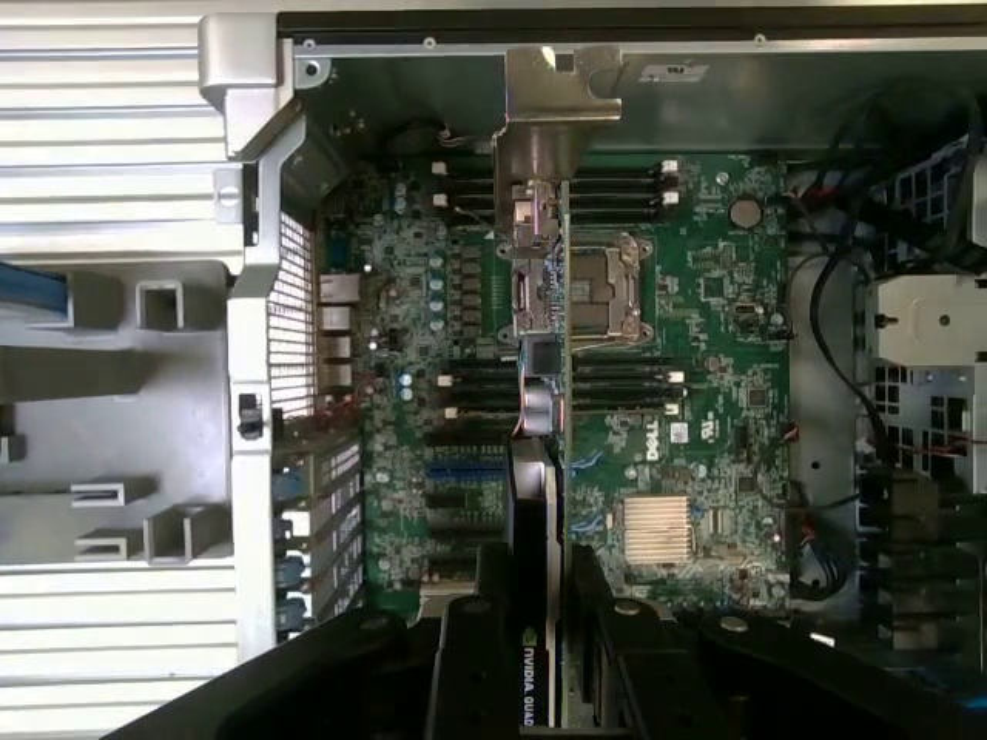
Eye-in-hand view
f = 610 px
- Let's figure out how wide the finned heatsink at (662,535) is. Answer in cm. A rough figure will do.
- Maybe 5 centimeters.
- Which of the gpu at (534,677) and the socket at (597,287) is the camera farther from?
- The farther one is the socket.
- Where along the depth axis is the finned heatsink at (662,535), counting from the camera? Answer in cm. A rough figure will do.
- Its depth is about 40 centimeters.
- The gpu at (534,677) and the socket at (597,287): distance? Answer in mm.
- I'd say 289 millimeters.
